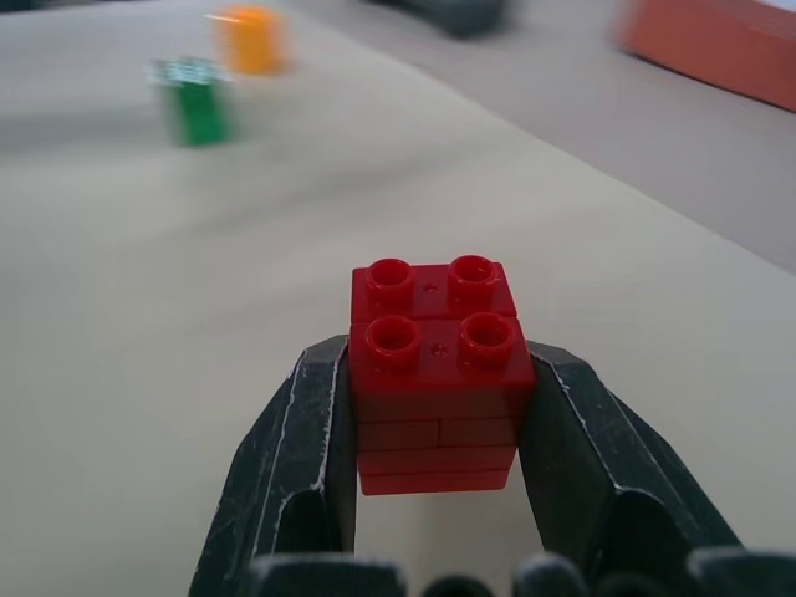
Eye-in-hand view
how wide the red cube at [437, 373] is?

2.9 centimeters

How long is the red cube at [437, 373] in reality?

4.5 centimeters

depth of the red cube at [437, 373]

7.9 centimeters

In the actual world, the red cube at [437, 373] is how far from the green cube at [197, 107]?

25.6 centimeters

